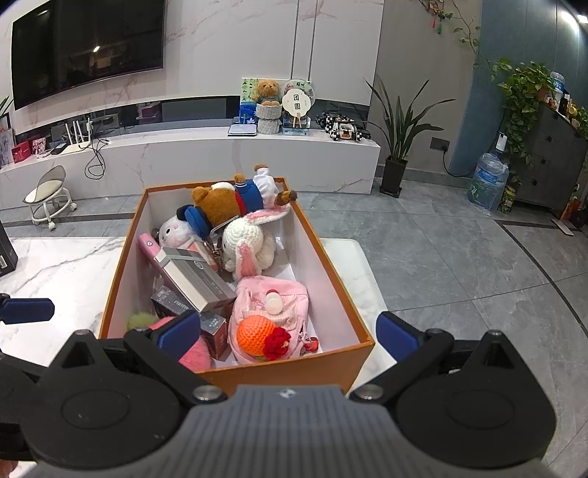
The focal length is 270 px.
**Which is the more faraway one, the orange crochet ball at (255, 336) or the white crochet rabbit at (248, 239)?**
the white crochet rabbit

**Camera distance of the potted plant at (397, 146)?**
1468 millimetres

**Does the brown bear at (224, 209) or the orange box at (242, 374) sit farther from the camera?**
the brown bear

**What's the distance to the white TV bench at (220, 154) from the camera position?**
1330 millimetres

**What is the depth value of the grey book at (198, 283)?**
275 millimetres

